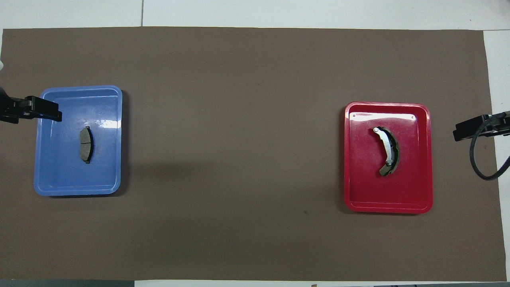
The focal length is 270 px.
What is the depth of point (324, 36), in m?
0.89
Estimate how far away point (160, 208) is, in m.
0.84
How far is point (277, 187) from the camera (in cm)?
84.3
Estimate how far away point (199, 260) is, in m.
0.82
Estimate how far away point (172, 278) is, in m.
0.81
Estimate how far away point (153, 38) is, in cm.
89.1
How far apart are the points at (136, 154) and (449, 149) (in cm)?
97.3
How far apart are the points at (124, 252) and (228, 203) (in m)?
0.34
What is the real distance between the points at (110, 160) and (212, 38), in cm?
50.3
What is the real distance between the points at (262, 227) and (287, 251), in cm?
10.1
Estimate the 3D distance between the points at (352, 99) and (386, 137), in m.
0.16
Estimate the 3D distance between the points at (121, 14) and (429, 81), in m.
1.03
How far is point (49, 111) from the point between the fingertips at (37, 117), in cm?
9.8
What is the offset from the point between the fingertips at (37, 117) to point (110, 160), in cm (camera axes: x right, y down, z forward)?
0.3, 10.7, 27.8
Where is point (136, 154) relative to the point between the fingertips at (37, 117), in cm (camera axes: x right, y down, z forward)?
8.2, 8.8, 28.1
